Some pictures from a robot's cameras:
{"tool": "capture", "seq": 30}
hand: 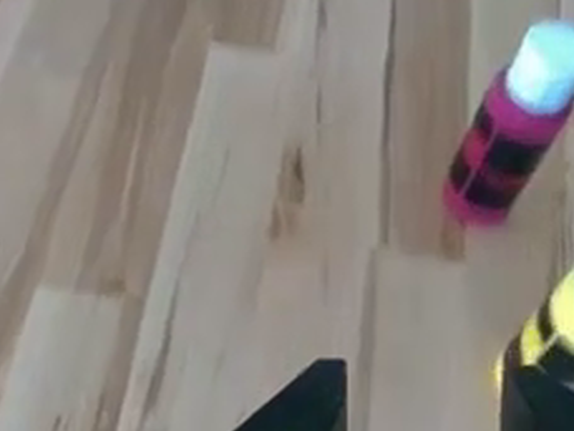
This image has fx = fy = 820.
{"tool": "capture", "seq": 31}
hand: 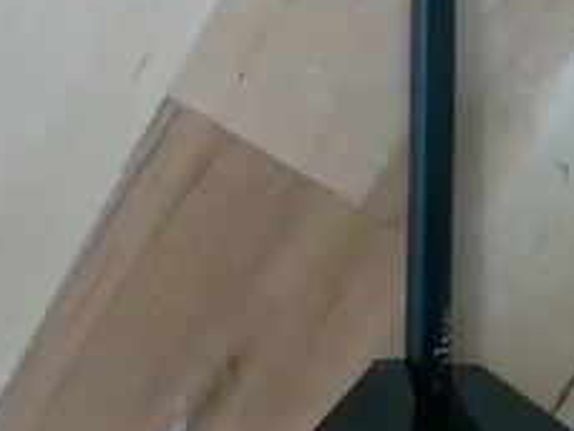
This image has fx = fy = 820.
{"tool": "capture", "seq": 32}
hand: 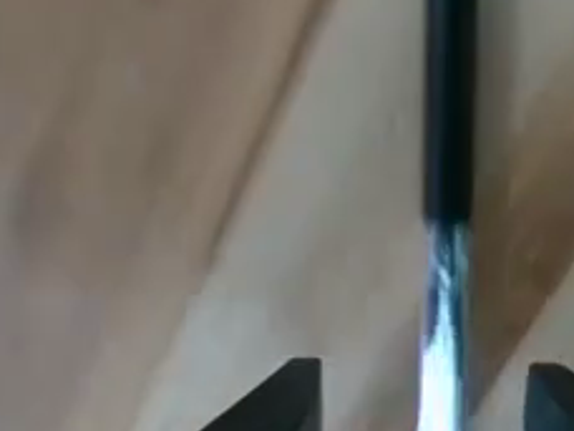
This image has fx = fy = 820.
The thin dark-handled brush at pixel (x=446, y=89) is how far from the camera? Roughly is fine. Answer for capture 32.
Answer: Around 10 cm
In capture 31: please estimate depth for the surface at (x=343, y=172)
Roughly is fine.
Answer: Around 10 cm
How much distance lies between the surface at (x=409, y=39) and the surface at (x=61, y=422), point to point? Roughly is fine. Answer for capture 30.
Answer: Around 26 cm
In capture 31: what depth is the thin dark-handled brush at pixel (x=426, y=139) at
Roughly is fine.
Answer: Around 10 cm
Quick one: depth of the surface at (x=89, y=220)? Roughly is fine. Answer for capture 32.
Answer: Around 11 cm
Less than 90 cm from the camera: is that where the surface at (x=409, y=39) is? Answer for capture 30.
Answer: Yep
